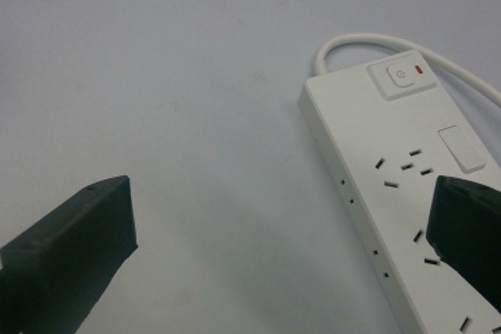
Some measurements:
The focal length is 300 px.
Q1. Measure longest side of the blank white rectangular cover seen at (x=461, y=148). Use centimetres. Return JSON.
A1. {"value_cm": 2.9}

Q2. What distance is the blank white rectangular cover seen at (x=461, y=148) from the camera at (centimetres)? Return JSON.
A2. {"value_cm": 17.4}

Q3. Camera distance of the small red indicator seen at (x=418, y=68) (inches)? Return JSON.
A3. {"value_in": 7.7}

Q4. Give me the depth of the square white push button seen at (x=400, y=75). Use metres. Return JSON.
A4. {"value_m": 0.193}

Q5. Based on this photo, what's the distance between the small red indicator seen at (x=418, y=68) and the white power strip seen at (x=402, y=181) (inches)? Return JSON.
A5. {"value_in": 3.2}

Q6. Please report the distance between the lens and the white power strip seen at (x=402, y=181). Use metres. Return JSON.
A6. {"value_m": 0.168}

